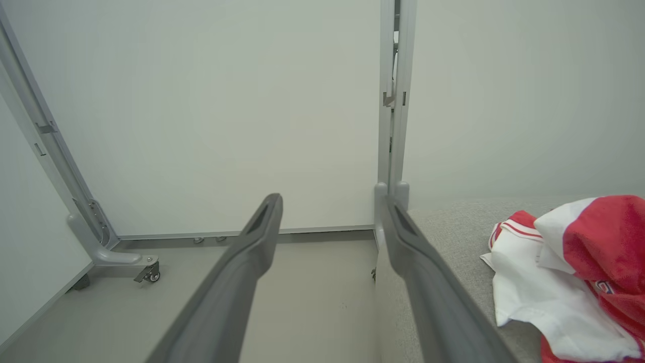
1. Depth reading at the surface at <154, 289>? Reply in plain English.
Roughly 30 inches from the viewpoint.
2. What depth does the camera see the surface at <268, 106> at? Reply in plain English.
Roughly 26 inches from the viewpoint.
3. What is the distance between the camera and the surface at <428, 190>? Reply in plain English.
Estimated at 30 inches.
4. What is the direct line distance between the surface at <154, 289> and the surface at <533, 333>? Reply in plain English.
Roughly 36 inches in a straight line.
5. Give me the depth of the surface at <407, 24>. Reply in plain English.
The depth is 23 inches.
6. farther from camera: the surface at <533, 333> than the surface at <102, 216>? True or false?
False.
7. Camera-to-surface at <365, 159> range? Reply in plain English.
About 29 inches.
